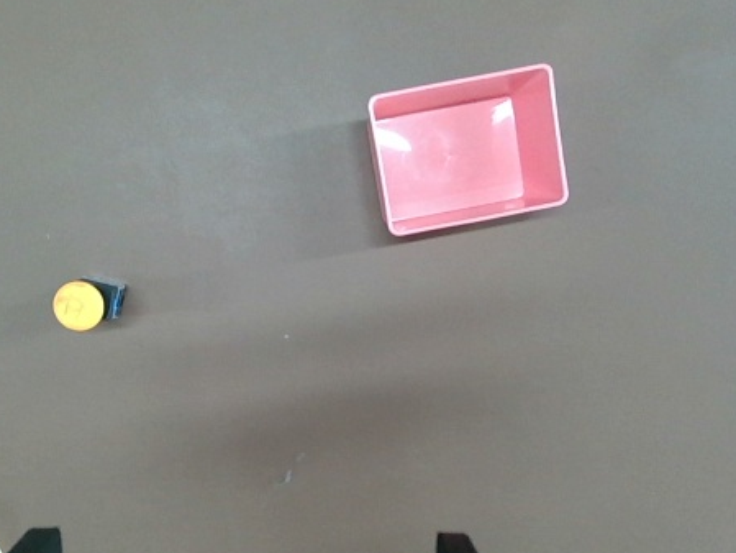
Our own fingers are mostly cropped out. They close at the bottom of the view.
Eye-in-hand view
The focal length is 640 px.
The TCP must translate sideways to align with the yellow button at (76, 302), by 15.8 cm left.
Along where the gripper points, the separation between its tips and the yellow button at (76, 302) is 33.7 cm.
